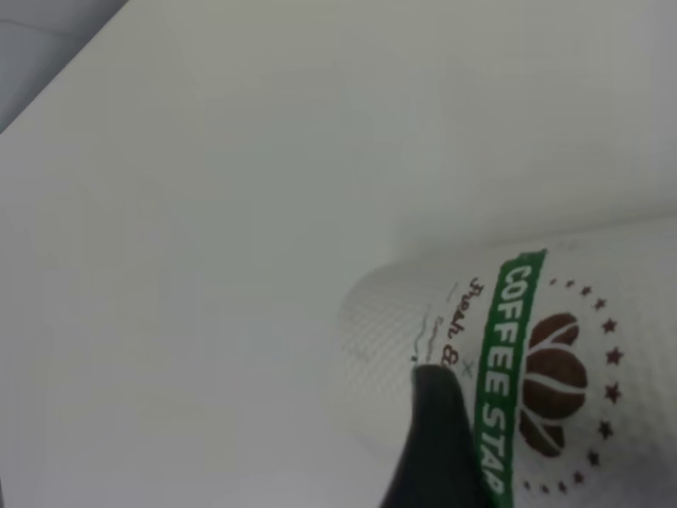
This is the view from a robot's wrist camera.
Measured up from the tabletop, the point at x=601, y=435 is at 9 cm.
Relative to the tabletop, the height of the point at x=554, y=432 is 9 cm.
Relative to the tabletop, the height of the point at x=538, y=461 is 9 cm.
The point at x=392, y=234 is 0 cm above the tabletop.
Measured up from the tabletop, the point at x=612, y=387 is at 9 cm.
